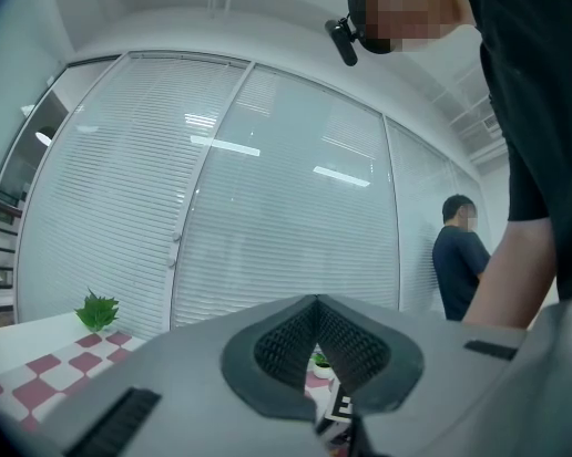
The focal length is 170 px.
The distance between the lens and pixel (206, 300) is 639 mm.
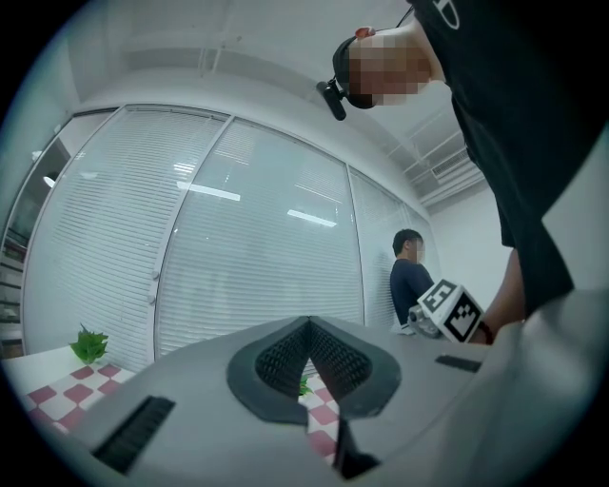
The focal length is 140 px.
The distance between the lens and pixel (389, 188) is 1692 mm.
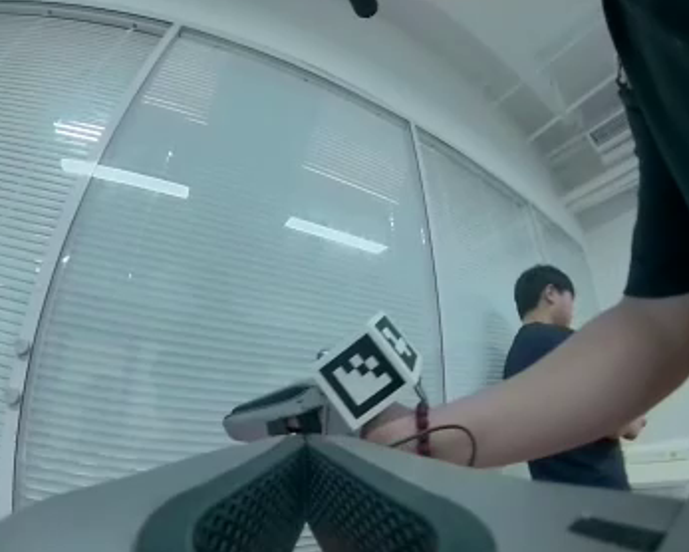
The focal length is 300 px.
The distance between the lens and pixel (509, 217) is 1731 mm.
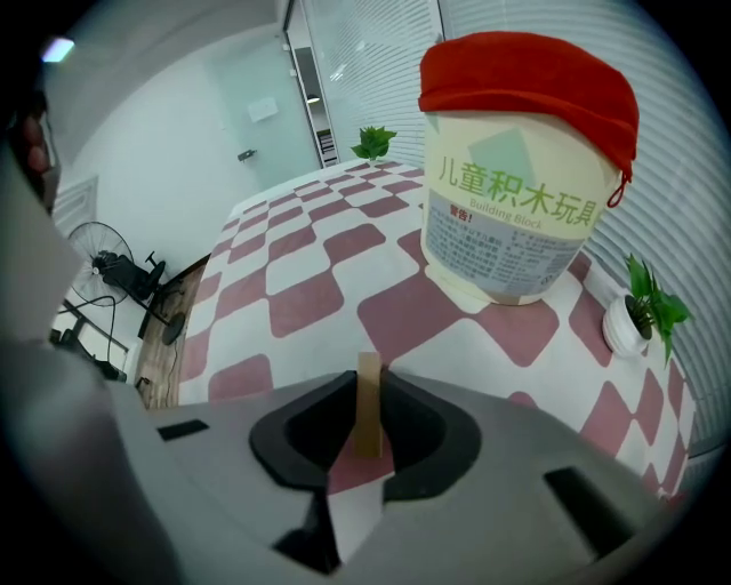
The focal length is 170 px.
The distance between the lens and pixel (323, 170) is 618 mm.
